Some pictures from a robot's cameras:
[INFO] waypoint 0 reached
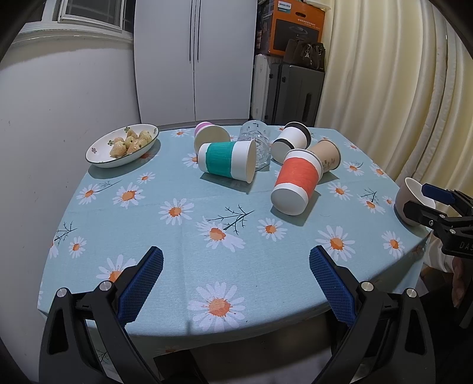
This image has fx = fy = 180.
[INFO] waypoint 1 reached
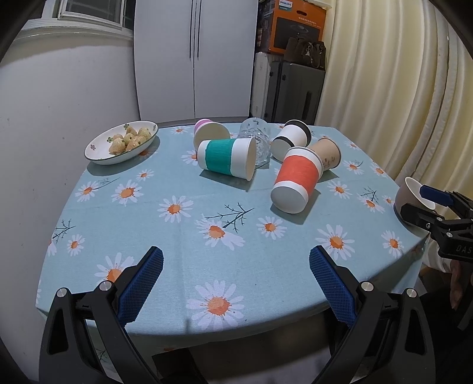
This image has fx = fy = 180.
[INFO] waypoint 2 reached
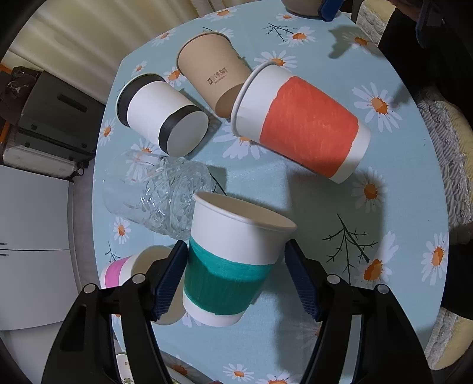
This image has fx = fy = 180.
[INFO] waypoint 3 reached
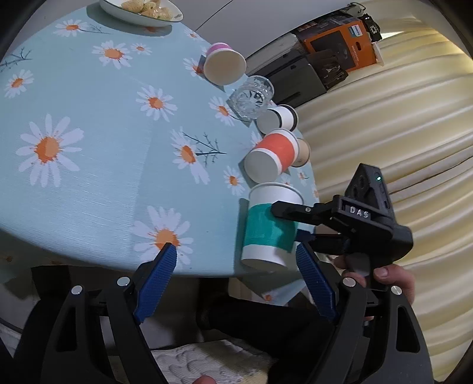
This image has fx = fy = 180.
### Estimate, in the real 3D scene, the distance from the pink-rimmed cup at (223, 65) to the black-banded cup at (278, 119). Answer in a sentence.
The straight-line distance between the pink-rimmed cup at (223, 65) and the black-banded cup at (278, 119) is 151 mm.

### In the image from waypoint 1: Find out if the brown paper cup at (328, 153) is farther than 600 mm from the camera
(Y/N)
N

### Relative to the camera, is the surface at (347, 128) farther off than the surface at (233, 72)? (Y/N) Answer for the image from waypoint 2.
N

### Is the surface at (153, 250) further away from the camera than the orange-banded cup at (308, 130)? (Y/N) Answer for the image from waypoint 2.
Y

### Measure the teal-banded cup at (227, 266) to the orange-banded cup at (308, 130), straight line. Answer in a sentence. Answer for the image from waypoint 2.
The estimated distance from the orange-banded cup at (308, 130) to the teal-banded cup at (227, 266) is 96 mm.

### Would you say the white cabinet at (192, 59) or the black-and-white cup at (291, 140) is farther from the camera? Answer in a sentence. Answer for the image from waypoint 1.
From the camera's viewpoint, the farther of the white cabinet at (192, 59) and the black-and-white cup at (291, 140) is the white cabinet.

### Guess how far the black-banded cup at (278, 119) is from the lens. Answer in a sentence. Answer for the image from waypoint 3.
The distance from the camera to the black-banded cup at (278, 119) comes out to 335 mm.

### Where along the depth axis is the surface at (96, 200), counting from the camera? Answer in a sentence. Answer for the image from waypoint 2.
Seen from the camera, the surface at (96, 200) lies at a depth of 234 mm.

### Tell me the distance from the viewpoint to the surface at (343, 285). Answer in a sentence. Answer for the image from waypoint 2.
The estimated depth of the surface at (343, 285) from the camera is 68 mm.

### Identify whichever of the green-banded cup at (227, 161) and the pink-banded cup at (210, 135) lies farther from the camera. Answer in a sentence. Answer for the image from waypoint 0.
Of the green-banded cup at (227, 161) and the pink-banded cup at (210, 135), the one with the larger depth is the pink-banded cup.

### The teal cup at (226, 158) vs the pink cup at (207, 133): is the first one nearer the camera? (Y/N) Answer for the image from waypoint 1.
Y

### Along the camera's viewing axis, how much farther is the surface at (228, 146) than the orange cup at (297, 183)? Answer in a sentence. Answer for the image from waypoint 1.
The surface at (228, 146) sits deeper in the scene than the orange cup at (297, 183), by 48 mm.

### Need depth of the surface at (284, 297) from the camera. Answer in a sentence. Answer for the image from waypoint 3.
The estimated depth of the surface at (284, 297) from the camera is 501 mm.

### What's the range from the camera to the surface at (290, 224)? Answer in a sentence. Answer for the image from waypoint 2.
The estimated depth of the surface at (290, 224) from the camera is 120 mm.

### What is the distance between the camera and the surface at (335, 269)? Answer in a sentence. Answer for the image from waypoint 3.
Along the camera's viewing axis, the surface at (335, 269) is 83 mm out.

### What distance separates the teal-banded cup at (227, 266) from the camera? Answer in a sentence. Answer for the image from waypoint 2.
Relative to the camera, the teal-banded cup at (227, 266) sits at a depth of 98 mm.

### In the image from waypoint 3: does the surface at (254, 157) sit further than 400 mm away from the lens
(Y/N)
N

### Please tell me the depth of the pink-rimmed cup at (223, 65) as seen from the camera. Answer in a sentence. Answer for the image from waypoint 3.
Looking through the camera, the pink-rimmed cup at (223, 65) is about 256 mm away.

